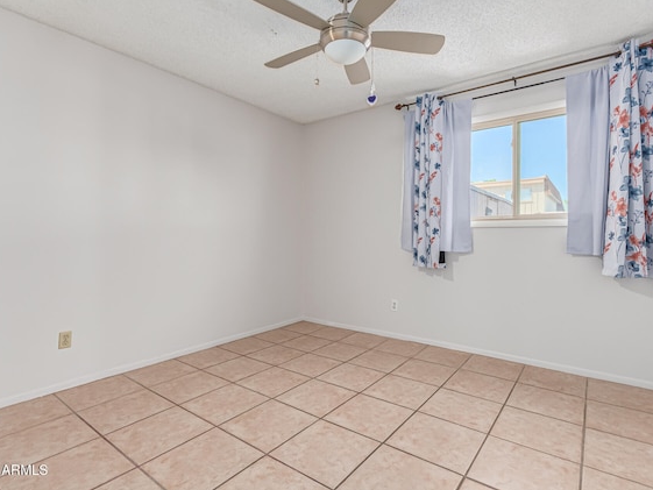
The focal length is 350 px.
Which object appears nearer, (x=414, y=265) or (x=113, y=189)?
(x=113, y=189)

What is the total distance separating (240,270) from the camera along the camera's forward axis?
367 cm

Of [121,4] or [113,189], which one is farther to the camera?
[113,189]

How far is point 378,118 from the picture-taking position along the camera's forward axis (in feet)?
12.2

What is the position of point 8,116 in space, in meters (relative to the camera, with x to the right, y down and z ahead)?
(-1.96, -0.79, 2.23)

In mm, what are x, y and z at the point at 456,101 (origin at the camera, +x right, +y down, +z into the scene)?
(1191, -1305, 3151)

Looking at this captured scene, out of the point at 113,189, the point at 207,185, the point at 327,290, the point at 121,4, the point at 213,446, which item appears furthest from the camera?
the point at 327,290

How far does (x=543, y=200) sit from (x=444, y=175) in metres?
0.83

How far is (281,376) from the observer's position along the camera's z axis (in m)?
2.67

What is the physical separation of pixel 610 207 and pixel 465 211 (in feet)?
3.41

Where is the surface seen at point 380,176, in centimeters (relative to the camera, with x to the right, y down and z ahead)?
(57, -73, 371)

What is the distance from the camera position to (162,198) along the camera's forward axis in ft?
9.85

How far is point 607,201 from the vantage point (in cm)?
242

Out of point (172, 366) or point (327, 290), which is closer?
point (172, 366)

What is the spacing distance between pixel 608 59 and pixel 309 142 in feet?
9.64

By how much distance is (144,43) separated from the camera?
8.44 ft

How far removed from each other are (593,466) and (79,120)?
3.65 m

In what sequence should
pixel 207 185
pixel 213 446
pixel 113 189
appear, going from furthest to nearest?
1. pixel 207 185
2. pixel 113 189
3. pixel 213 446

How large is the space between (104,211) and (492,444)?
9.61 ft

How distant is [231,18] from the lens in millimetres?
2244

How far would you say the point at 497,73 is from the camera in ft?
9.53

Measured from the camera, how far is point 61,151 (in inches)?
96.0

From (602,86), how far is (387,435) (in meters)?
2.78
